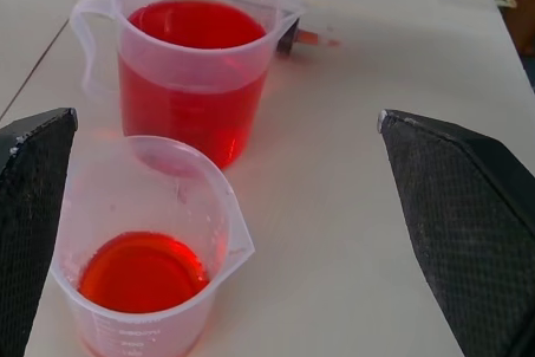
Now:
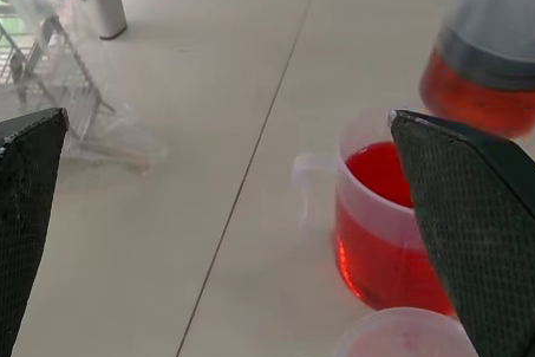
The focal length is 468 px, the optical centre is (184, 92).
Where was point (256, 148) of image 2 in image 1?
[67, 18]
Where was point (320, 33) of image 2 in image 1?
out of view
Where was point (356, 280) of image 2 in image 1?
hidden
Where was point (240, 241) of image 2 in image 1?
[30, 105]
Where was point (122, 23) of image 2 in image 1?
out of view
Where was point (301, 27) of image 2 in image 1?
out of view
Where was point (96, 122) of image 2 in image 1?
out of view
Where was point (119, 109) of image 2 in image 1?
out of view
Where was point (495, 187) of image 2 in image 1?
on the gripper
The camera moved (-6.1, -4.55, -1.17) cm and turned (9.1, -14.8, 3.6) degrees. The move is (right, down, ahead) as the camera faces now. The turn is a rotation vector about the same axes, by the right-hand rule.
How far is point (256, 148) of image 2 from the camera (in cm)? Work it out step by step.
Same point in image 1: (67, 18)
Lens distortion: small
With the camera's turn undone = (67, 18) rotated by (-9.1, 14.8, -3.6) degrees = (189, 98)
Shift in x = 189 - 256 = -67 px
Pixels from centre = 189 - 184 = 5 px
Depth = (focal length × move right - pixels from centre × move ahead) / shift = (468 × (-6.1) - 5 × (-1.17)) / (-67) = (-2854.8 - (-5.85)) / (-67) = -2848.95 / (-67) = 42.5 cm
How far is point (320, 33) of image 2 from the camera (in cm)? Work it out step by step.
Same point in image 1: out of view, so can't triangulate
Estimated depth ≈ 56.0 cm
